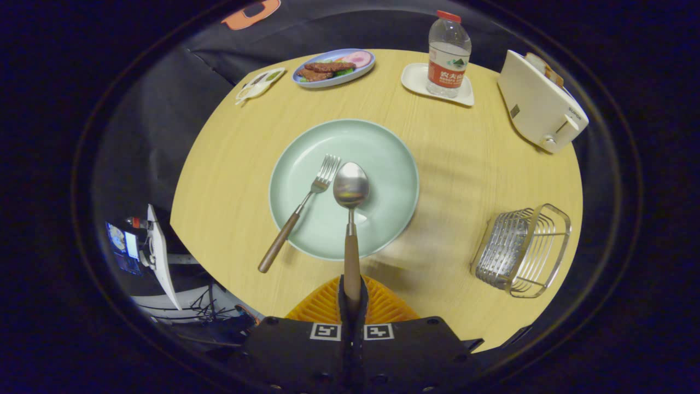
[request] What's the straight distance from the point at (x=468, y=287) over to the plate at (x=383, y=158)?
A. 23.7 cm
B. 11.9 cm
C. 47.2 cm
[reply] A. 23.7 cm
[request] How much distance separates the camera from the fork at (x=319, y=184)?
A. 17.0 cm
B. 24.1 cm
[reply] B. 24.1 cm
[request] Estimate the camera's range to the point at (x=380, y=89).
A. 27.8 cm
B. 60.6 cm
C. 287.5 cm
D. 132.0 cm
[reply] A. 27.8 cm
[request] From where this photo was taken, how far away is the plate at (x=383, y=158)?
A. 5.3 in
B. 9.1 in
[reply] B. 9.1 in
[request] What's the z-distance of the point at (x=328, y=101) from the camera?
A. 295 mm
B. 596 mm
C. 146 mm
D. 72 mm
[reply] A. 295 mm
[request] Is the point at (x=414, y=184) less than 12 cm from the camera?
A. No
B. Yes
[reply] A. No
